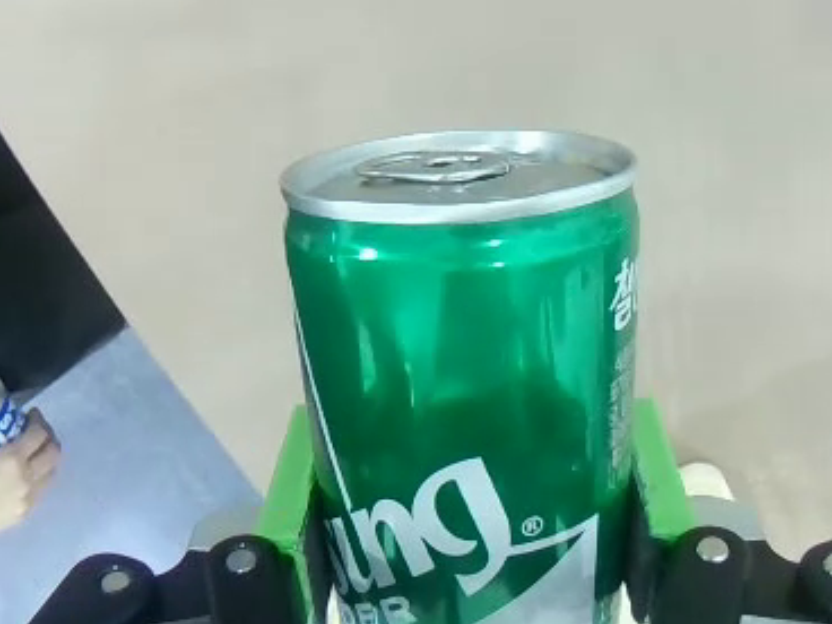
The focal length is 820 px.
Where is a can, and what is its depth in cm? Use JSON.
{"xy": [464, 261], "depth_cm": 9.7}
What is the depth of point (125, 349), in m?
1.502
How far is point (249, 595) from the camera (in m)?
0.093
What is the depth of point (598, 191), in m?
0.102
